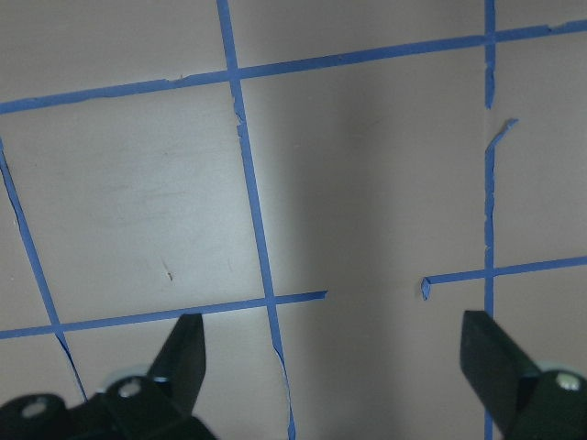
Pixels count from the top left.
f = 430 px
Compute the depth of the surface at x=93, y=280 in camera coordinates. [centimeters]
about 45.8 cm
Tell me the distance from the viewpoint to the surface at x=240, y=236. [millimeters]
about 447 mm
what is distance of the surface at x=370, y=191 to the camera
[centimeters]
about 43.5 cm
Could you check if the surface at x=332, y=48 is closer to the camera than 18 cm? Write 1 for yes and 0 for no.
0
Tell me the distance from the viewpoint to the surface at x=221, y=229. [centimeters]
about 44.3 cm
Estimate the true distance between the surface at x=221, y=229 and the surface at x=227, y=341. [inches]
about 5.3 in
